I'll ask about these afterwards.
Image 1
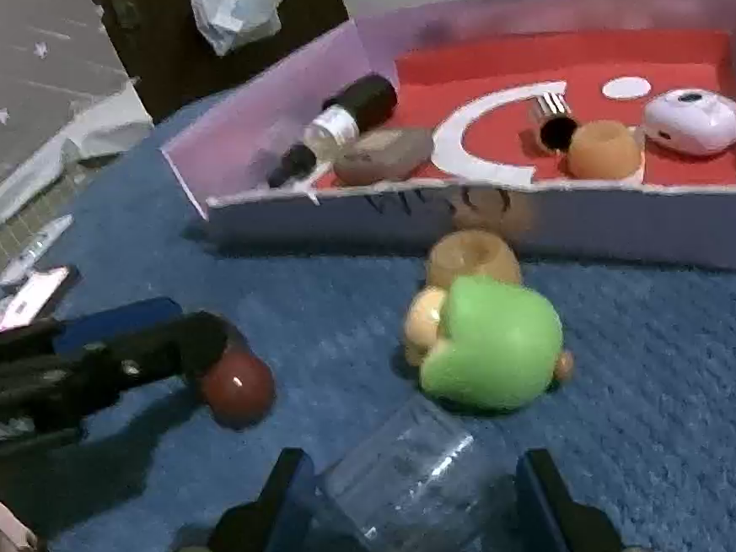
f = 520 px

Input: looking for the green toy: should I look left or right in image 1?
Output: right
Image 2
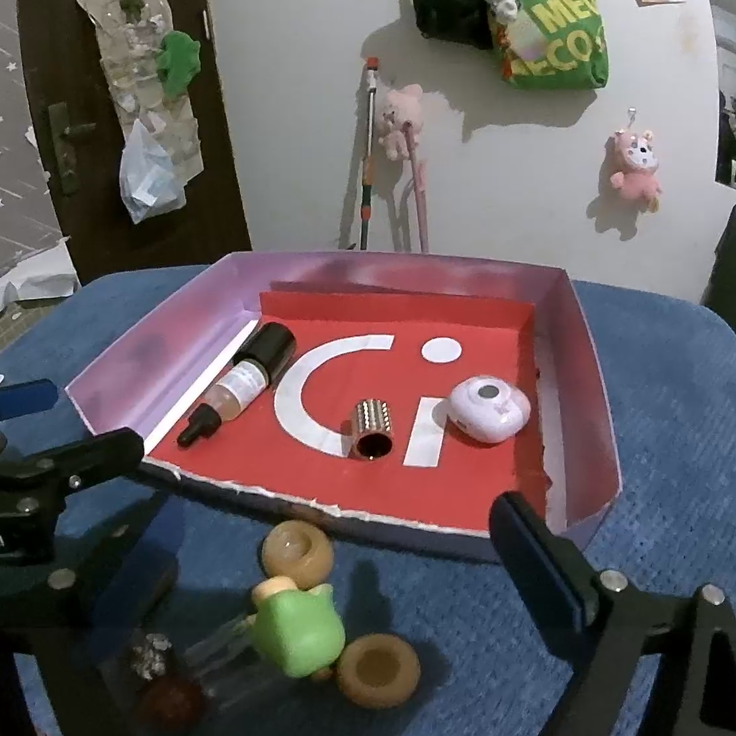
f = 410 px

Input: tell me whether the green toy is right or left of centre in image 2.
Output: left
